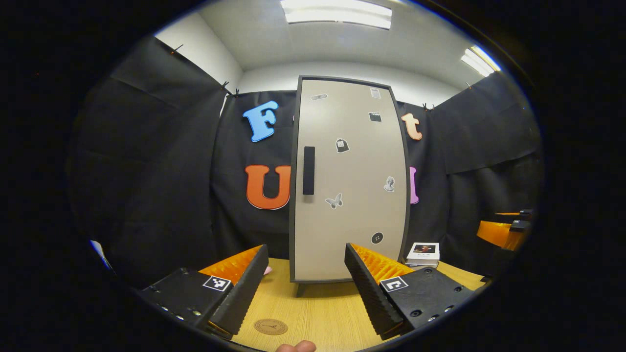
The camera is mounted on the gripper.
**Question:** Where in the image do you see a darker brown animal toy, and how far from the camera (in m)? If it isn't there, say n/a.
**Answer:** n/a

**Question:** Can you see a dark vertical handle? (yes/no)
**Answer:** yes

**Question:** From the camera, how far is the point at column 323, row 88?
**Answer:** 0.469 m

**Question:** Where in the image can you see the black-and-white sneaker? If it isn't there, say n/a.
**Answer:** n/a

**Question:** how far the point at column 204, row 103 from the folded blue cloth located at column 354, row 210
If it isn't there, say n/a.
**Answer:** n/a

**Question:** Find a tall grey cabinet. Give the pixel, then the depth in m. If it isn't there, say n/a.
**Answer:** column 349, row 181, 0.430 m

